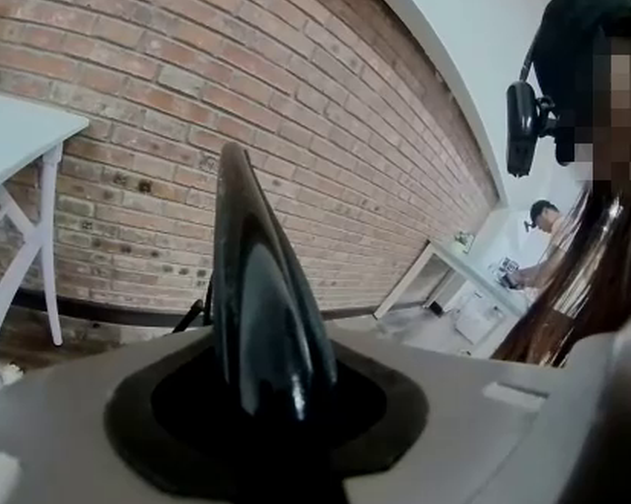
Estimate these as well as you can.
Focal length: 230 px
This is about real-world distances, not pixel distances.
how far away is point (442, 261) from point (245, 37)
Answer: About 236.0cm, straight-line.
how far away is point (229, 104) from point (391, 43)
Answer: About 61.0cm, straight-line.
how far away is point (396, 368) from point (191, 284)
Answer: About 86.7cm, straight-line.
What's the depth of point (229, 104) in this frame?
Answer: 48.2cm from the camera.
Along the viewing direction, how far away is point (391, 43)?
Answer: Estimated at 60.1cm.
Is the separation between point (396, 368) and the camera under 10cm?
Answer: yes
